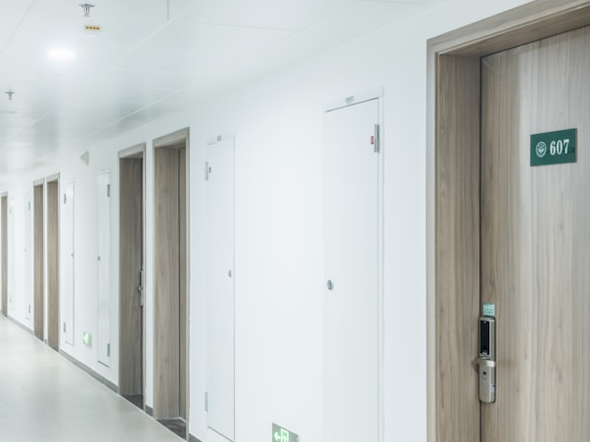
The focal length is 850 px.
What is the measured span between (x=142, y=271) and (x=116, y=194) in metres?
0.82

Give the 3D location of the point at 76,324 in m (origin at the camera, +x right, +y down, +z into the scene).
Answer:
(-2.64, 1.25, 10.07)

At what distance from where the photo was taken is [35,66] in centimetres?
489

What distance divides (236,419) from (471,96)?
2960mm

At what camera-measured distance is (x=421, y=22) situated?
12.6 feet

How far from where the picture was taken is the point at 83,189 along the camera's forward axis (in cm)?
977

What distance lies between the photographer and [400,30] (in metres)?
3.98

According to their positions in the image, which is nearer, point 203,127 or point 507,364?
point 507,364

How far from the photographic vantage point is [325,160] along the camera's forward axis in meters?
4.58

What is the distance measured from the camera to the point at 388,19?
395 centimetres

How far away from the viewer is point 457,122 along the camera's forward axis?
3710 millimetres

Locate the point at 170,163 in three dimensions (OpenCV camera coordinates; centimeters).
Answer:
(-106, -49, 718)

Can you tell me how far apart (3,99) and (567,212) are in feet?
13.8

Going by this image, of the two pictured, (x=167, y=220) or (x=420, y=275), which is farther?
(x=167, y=220)

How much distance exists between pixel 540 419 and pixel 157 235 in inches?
172

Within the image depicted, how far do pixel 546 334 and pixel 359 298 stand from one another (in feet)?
3.61

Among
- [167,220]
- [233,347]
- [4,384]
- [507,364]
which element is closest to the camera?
[507,364]

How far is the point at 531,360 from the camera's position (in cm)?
345

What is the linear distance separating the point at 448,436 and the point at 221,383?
2.58 metres

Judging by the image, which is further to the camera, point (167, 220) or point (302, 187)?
point (167, 220)

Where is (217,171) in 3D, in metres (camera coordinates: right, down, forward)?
(-0.55, -0.35, 5.99)

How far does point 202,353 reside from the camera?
20.8 ft

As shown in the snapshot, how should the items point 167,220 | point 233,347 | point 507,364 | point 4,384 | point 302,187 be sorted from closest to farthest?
point 507,364 → point 302,187 → point 233,347 → point 167,220 → point 4,384
